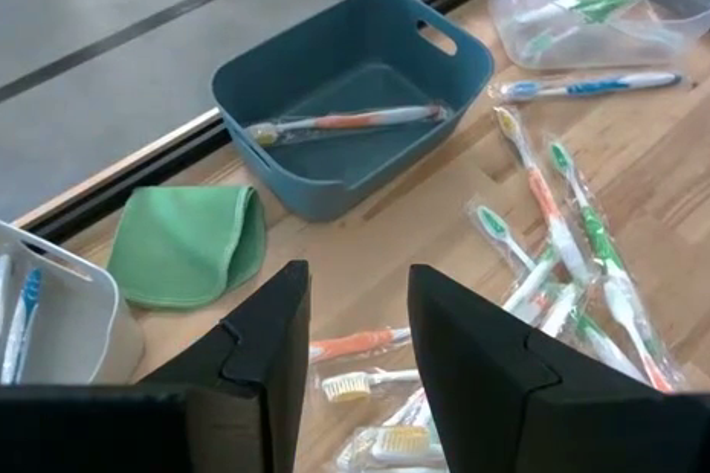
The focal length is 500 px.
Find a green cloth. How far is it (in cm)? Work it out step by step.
Location: (188, 249)
Opposite edges: (113, 247), (264, 247)
Size in pixels = 264 - 113 = 151 px
Physical size: about 11.2 cm
Distance = focal length * physical size / size in pixels = 500 * 11.2 / 151 = 37.1 cm
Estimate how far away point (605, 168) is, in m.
0.43
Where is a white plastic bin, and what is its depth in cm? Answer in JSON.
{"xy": [86, 339], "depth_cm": 34.0}
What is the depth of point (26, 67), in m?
1.71
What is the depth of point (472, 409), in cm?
7.2
